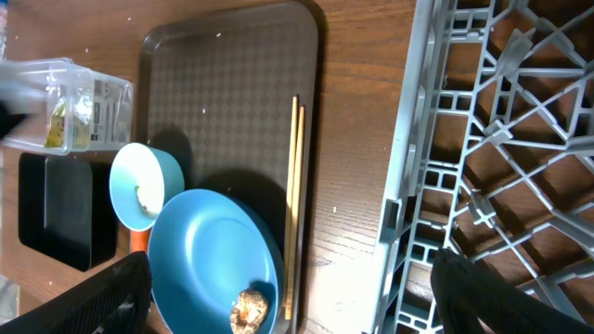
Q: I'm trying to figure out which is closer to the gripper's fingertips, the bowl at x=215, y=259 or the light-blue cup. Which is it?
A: bowl
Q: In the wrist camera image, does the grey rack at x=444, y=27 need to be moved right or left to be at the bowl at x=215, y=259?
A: left
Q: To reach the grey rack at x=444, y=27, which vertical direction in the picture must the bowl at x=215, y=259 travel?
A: up
